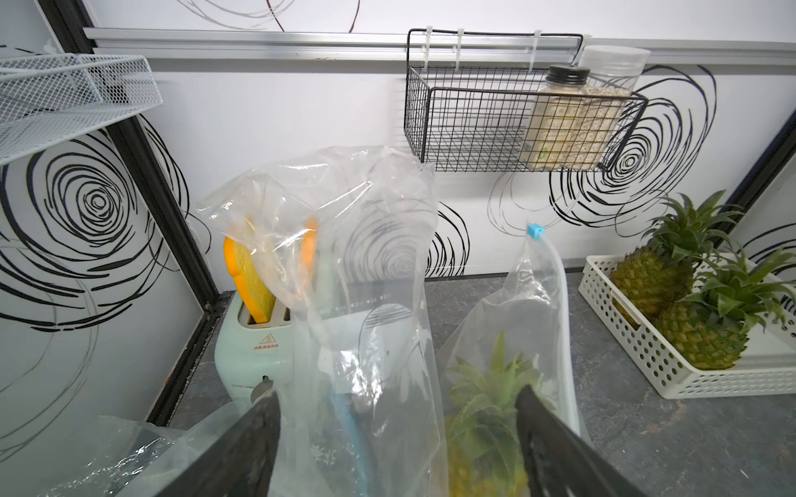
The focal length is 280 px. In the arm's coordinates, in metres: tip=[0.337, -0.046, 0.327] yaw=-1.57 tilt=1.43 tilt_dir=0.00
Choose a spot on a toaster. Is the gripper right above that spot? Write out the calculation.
Toaster: at (246, 344)
Going straight down, the gripper lands: below the picture
Gap right in the picture ≈ -0.156 m
Gap up in the picture ≈ 0.143 m
Picture right, in the arm's axes = (cos(yaw), sin(yaw)) = (cos(-1.57), sin(-1.57)) = (0.001, -1.000)
Picture up, in the arm's axes = (-sin(yaw), cos(yaw)) = (1.000, 0.001)
Move = gap right × picture right + gap up × picture up = -0.156 × (0.001, -1.000) + 0.143 × (1.000, 0.001) = (0.143, 0.156) m
Target = tip + move = (0.337, -0.046) + (0.143, 0.156) = (0.480, 0.110) m
Distance to move = √(0.143² + 0.156²) = 0.212 m
Lined up (within 0.02 m)? 0.212 ≥ 0.02, so no
